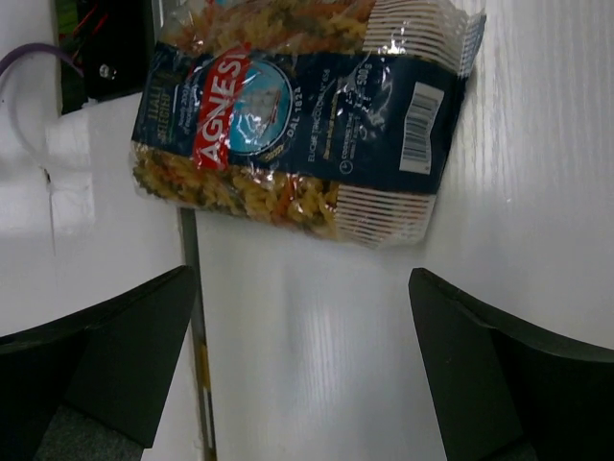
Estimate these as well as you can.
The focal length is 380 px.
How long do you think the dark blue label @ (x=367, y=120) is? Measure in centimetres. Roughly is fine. 17cm
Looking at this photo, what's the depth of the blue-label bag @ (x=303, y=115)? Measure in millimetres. 186mm
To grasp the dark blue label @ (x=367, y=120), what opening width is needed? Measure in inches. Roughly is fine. 2in
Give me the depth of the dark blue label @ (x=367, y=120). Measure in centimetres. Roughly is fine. 18cm
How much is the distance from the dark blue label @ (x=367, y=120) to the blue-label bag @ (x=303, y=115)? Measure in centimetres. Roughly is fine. 3cm
